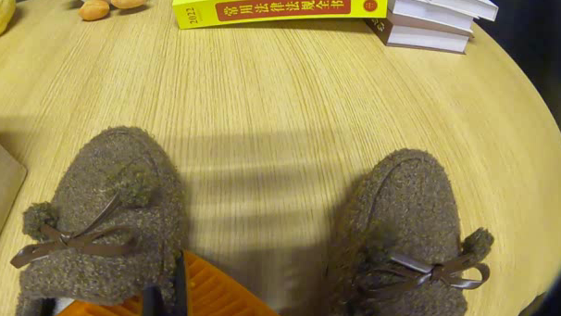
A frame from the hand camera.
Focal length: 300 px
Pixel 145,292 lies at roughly 9.7 cm from the camera.
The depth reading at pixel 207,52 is 30.1 cm.
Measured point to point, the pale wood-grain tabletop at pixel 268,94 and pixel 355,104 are 8.3 cm apart.
